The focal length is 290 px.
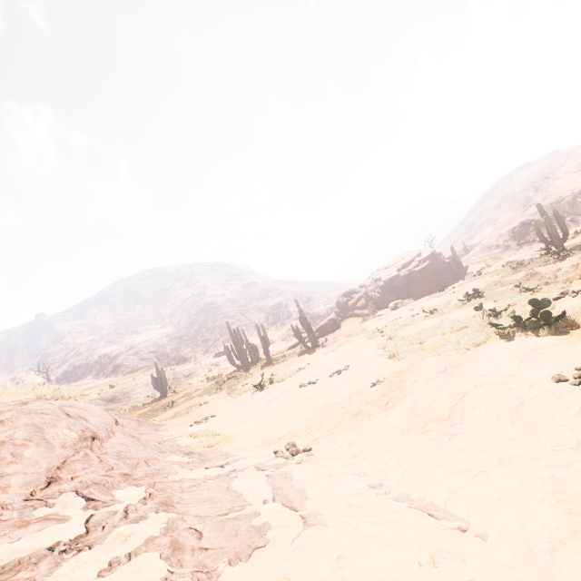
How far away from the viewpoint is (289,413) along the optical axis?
22.7 ft

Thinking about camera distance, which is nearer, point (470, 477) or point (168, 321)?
point (470, 477)

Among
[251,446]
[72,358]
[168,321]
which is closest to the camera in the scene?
[251,446]

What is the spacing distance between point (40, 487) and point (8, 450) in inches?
20.2

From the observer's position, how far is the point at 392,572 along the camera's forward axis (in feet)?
4.61

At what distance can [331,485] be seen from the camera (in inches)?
101

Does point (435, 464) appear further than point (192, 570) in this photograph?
Yes

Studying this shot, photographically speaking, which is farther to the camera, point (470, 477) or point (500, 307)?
point (500, 307)

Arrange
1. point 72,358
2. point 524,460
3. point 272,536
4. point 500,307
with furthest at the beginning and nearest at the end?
point 72,358 → point 500,307 → point 524,460 → point 272,536

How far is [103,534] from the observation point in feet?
5.75

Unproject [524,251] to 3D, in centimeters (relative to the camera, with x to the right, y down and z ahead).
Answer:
(2479, -419, 3081)

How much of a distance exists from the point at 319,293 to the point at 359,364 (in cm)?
6668

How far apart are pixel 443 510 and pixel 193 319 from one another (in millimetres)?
75102

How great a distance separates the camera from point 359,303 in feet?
103

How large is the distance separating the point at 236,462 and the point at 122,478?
1.31 m

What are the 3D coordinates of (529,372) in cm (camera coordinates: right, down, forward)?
(328, 113, 399)

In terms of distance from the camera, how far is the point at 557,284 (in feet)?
28.0

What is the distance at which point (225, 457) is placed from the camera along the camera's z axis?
4.08 meters

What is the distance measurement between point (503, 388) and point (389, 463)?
210 centimetres

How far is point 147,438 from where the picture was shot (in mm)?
6652

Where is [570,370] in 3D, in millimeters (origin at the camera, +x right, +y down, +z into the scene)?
(3536, 1014, 3668)

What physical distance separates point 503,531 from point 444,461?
113cm

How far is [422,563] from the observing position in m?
1.43
